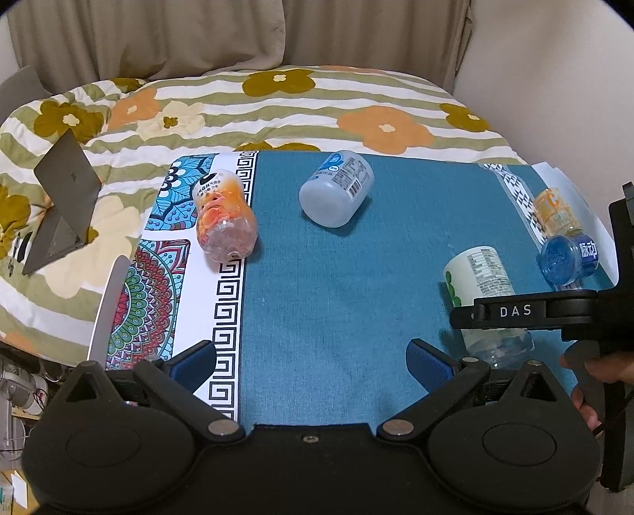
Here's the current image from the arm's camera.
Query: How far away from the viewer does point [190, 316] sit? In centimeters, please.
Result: roughly 25.8cm
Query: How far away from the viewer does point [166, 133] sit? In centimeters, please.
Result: roughly 75.9cm
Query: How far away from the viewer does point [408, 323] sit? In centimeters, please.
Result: roughly 26.6cm
